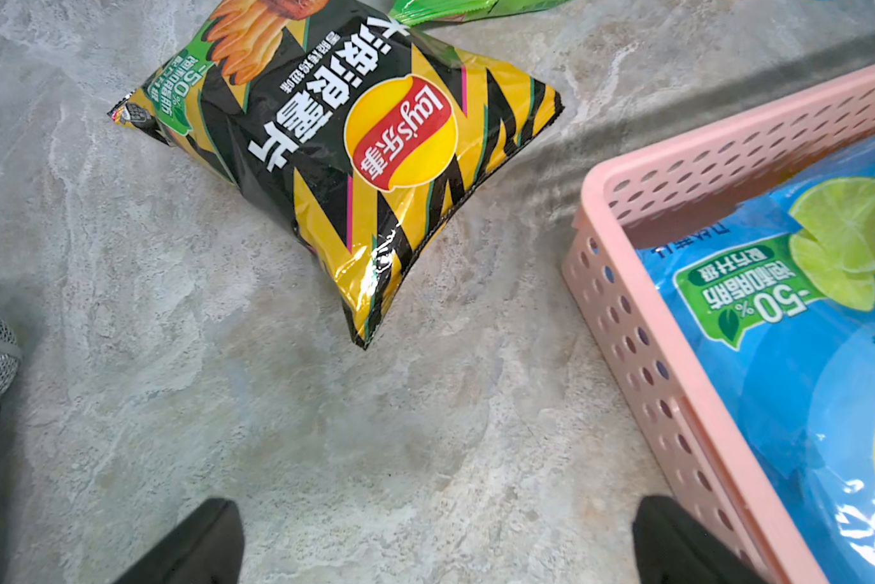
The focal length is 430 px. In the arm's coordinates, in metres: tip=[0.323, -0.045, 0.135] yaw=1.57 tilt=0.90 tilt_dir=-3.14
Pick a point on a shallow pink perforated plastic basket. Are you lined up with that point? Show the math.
Shallow pink perforated plastic basket: pixel (718, 165)
Spot straight below the gripper: (439, 499)
Gap right in the picture ≈ 0.146 m
Gap up in the picture ≈ 0.144 m
Picture right, in the arm's axes = (cos(yaw), sin(yaw)) = (cos(1.57), sin(1.57)) = (0.001, 1.000)
Picture up, in the arm's axes = (-sin(yaw), cos(yaw)) = (-1.000, 0.001)
Move = gap right · picture right + gap up · picture up = 0.146 · (0.001, 1.000) + 0.144 · (-1.000, 0.001) = (-0.144, 0.146) m
Goal = tip + move = (0.323, -0.045) + (-0.144, 0.146) = (0.179, 0.101) m
Distance to move = √((-0.144)² + 0.146²) = 0.205 m
Lined up (within 0.02 m)? 0.205 ≥ 0.02, so no
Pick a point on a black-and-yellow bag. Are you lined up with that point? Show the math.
Black-and-yellow bag: pixel (353, 122)
Spot straight below the gripper: (439, 499)
Gap right in the picture ≈ -0.041 m
Gap up in the picture ≈ 0.159 m
Picture right, in the arm's axes = (cos(yaw), sin(yaw)) = (cos(1.57), sin(1.57)) = (0.001, 1.000)
Picture up, in the arm's axes = (-sin(yaw), cos(yaw)) = (-1.000, 0.001)
Move = gap right · picture right + gap up · picture up = -0.041 · (0.001, 1.000) + 0.159 · (-1.000, 0.001) = (-0.159, -0.041) m
Goal = tip + move = (0.323, -0.045) + (-0.159, -0.041) = (0.164, -0.086) m
Distance to move = √((-0.159)² + (-0.041)²) = 0.164 m
Lined up (within 0.02 m)? 0.164 ≥ 0.02, so no
